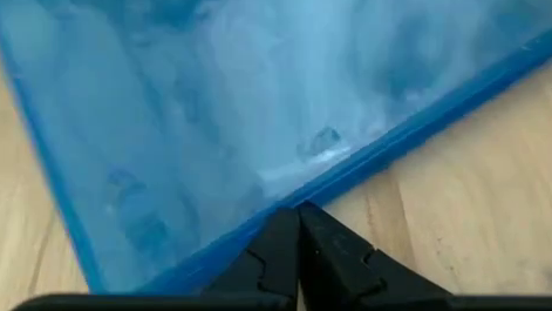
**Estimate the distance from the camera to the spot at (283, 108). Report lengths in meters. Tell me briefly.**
That's 0.129 meters.

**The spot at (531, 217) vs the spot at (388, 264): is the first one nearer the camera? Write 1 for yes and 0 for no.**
0

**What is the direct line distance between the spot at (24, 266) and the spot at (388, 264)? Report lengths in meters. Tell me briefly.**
It comes to 0.125 meters.

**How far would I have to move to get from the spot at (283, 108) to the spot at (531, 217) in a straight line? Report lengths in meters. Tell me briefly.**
roughly 0.076 meters

